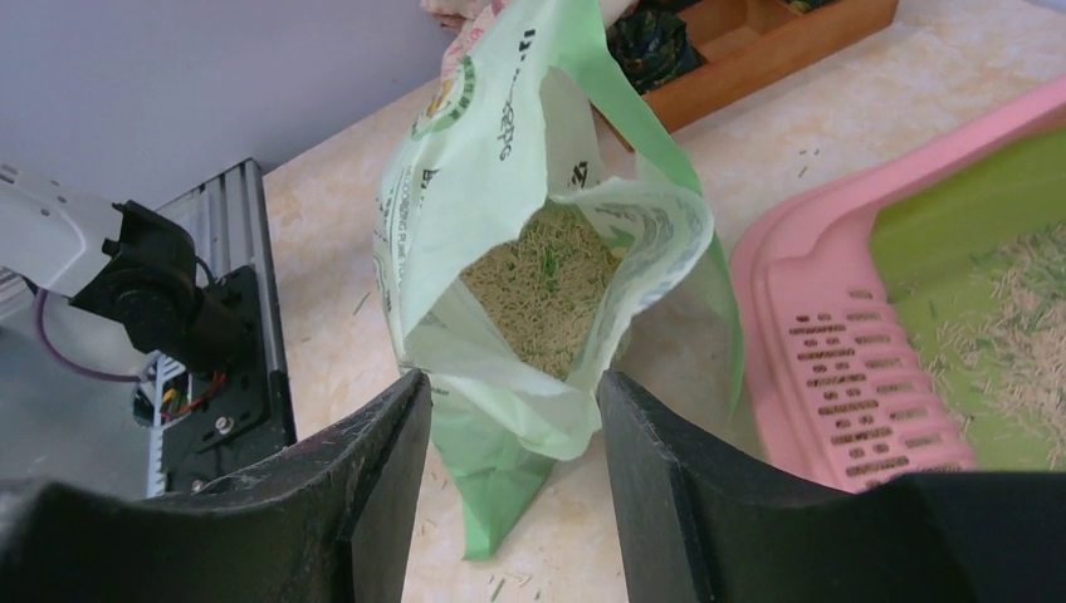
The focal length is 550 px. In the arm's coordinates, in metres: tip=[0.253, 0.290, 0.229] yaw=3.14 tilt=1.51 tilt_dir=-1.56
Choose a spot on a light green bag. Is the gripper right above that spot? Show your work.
Light green bag: pixel (498, 153)
Going straight down, the gripper lands at: (627, 553)
Gap right in the picture ≈ -0.010 m
Gap up in the picture ≈ 0.102 m
Picture right, in the arm's axes = (cos(yaw), sin(yaw)) = (cos(3.14), sin(3.14)) = (-1.000, 0.002)
Picture up, in the arm's axes = (-sin(yaw), cos(yaw)) = (-0.002, -1.000)
Move = gap right × picture right + gap up × picture up = -0.010 × (-1.000, 0.002) + 0.102 × (-0.002, -1.000) = (0.010, -0.102) m
Target = tip + move = (0.253, 0.290) + (0.010, -0.102) = (0.263, 0.188) m
Distance to move = √(0.010² + (-0.102)²) = 0.102 m
Lined up (within 0.02 m)? 0.102 ≥ 0.02, so no
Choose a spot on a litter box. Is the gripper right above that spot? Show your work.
Litter box: pixel (864, 289)
Going straight down, the gripper lands at: (627, 553)
Gap right in the picture ≈ 0.138 m
Gap up in the picture ≈ 0.088 m
Picture right, in the arm's axes = (cos(yaw), sin(yaw)) = (cos(3.14), sin(3.14)) = (-1.000, 0.002)
Picture up, in the arm's axes = (-sin(yaw), cos(yaw)) = (-0.002, -1.000)
Move = gap right × picture right + gap up × picture up = 0.138 × (-1.000, 0.002) + 0.088 × (-0.002, -1.000) = (-0.138, -0.088) m
Target = tip + move = (0.253, 0.290) + (-0.138, -0.088) = (0.115, 0.202) m
Distance to move = √((-0.138)² + (-0.088)²) = 0.164 m
Lined up (within 0.02 m)? 0.164 ≥ 0.02, so no
